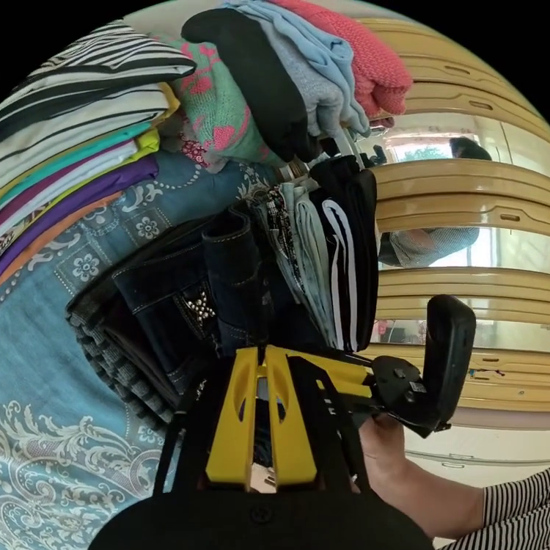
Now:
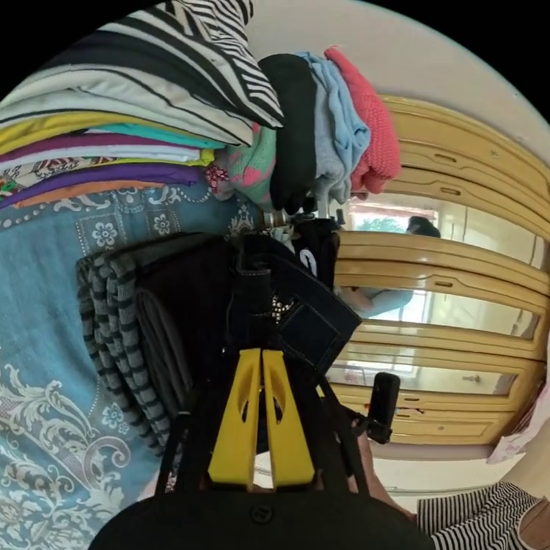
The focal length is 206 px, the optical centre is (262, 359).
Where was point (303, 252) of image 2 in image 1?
[326, 204]
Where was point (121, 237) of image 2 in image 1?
[104, 262]
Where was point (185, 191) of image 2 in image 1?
[162, 182]
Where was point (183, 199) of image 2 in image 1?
[166, 189]
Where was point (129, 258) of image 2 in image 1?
[90, 299]
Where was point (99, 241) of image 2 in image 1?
[82, 277]
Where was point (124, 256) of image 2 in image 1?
[86, 298]
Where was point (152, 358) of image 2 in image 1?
[153, 384]
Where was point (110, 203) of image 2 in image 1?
[80, 235]
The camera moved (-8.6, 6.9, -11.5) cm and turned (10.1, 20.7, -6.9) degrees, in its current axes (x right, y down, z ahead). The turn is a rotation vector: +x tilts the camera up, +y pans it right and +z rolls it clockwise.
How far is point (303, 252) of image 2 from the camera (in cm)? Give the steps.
Match in image 1: (326, 204)
Lens distortion: too large to triangulate
Depth: about 51.9 cm
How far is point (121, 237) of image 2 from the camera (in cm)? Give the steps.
Match in image 1: (104, 262)
Lens distortion: too large to triangulate
Depth: about 32.3 cm
